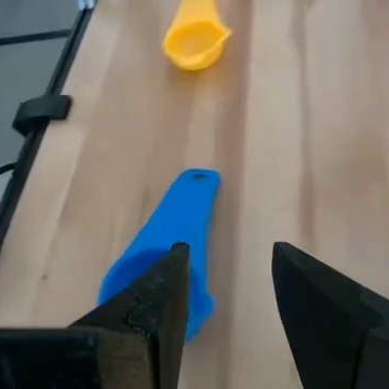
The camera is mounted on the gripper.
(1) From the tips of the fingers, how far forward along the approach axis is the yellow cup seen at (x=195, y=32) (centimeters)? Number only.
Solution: 24.1
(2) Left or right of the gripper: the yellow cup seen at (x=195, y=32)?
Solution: left
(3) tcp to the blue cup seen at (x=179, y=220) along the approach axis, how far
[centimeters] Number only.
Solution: 10.0
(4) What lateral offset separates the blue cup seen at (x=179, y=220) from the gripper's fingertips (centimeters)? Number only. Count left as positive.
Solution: +2.1
